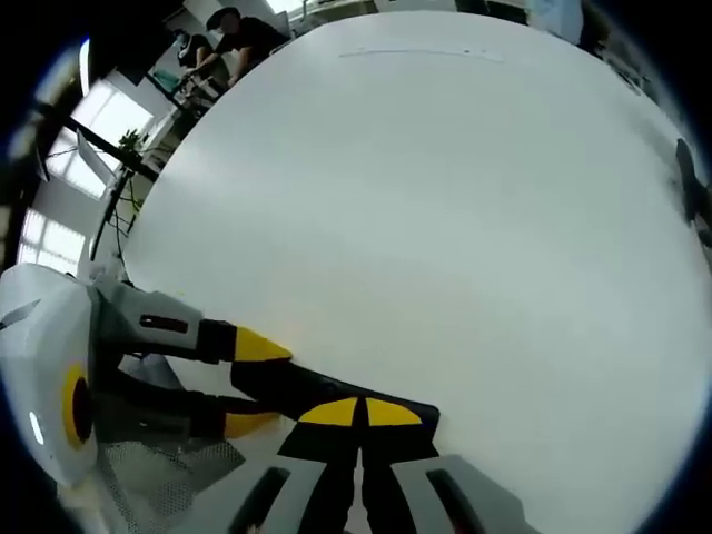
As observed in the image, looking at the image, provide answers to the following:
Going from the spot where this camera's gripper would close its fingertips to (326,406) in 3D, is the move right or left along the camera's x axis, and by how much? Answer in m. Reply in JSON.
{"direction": "left", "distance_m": 0.025}

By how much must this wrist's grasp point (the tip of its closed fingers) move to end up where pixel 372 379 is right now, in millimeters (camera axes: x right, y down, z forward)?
(-3, 3, 9)

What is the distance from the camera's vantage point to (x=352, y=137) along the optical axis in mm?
195

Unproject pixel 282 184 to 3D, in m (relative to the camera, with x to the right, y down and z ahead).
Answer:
(-0.074, -0.099, 0.207)

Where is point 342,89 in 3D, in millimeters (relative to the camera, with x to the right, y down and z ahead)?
(-21, -260, 232)

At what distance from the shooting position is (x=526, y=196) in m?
0.131

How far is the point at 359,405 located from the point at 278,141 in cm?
28.2

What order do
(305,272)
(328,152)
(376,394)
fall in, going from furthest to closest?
(328,152) → (305,272) → (376,394)

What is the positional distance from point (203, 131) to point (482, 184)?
58.6 cm

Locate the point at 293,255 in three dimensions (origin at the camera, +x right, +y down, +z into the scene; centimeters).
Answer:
(-5.1, -2.3, 17.8)

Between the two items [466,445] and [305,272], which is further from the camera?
[305,272]

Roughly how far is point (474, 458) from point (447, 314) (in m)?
0.097

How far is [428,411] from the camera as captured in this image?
0.111m

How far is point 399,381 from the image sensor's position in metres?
0.131

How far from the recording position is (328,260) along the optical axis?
0.167 m

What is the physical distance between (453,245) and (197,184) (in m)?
0.371

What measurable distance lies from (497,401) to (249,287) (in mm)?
202

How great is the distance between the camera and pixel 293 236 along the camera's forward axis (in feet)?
0.602

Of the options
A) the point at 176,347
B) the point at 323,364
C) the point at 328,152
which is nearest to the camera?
the point at 176,347

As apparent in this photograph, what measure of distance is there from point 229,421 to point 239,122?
0.435m

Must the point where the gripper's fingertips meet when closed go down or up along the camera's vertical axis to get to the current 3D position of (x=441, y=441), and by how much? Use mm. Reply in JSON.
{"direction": "down", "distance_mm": 39}

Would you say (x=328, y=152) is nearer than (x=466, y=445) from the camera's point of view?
No

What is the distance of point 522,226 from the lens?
0.129m

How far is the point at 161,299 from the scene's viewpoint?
87 millimetres

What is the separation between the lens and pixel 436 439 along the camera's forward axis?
114mm

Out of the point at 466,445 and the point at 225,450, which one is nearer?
the point at 466,445

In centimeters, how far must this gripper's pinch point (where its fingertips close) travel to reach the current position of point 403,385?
1.7
